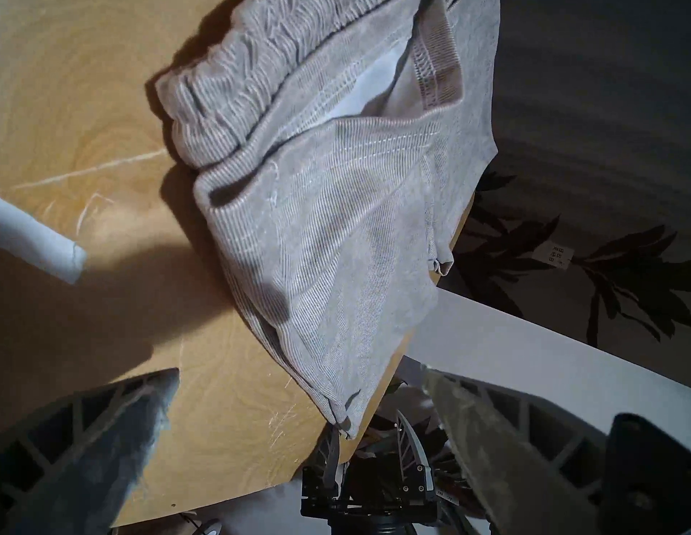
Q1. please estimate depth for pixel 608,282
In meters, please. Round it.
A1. approximately 1.15 meters

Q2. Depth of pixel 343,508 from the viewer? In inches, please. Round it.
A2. approximately 13 inches

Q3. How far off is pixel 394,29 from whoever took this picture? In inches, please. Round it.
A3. approximately 6 inches

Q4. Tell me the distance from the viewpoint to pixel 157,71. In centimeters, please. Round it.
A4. approximately 9 centimeters

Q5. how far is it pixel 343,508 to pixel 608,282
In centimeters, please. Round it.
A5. approximately 123 centimeters

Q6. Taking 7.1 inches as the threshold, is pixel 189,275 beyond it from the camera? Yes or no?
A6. no

